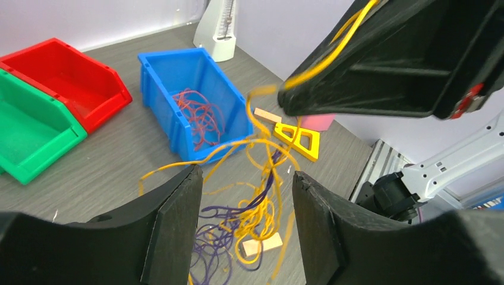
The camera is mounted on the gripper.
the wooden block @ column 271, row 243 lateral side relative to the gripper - Right
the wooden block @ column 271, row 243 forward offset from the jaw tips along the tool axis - 8 centimetres
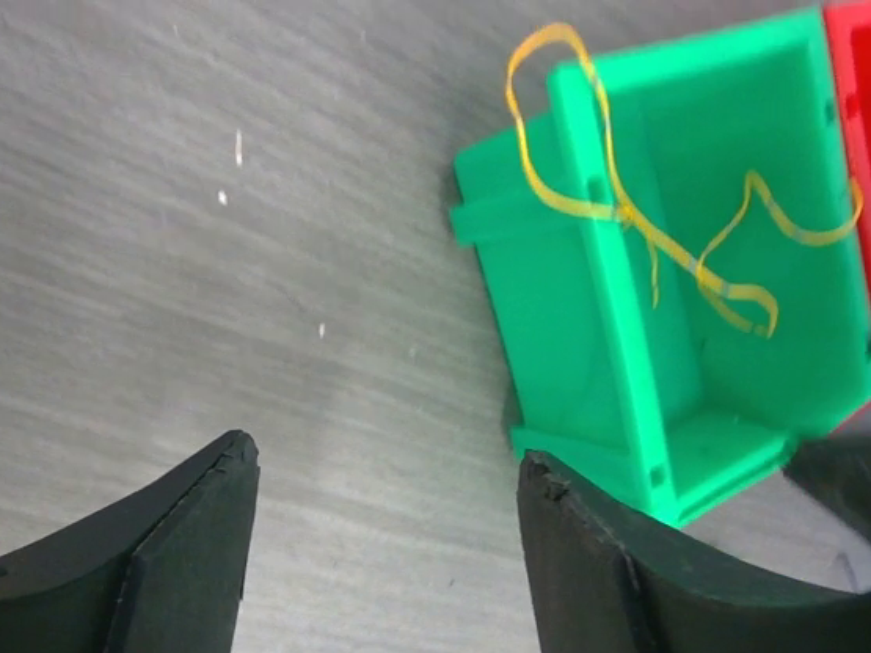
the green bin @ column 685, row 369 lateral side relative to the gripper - Right
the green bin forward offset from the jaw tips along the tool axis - 12 centimetres
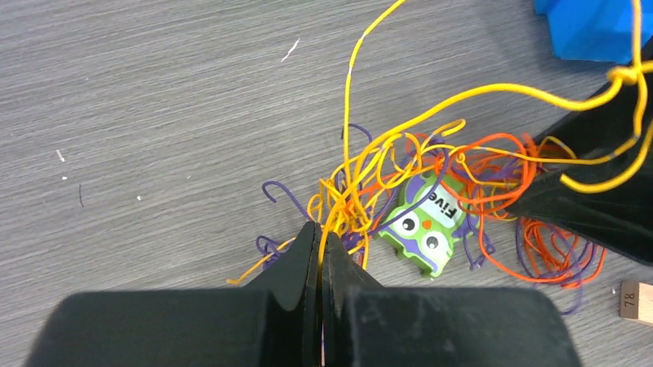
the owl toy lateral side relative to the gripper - Right
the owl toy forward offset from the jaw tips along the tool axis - 5 centimetres
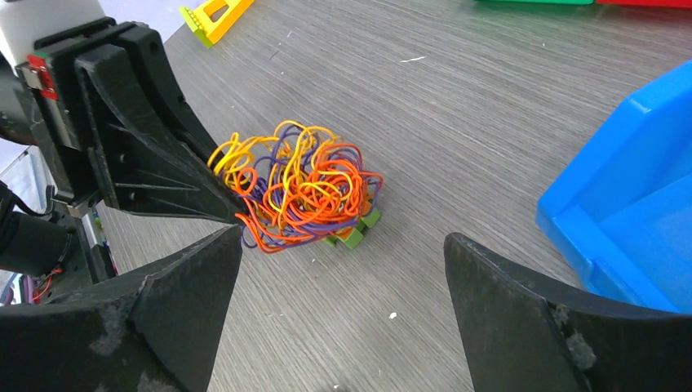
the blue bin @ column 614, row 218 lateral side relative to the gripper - Right
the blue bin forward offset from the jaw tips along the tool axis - 5 centimetres
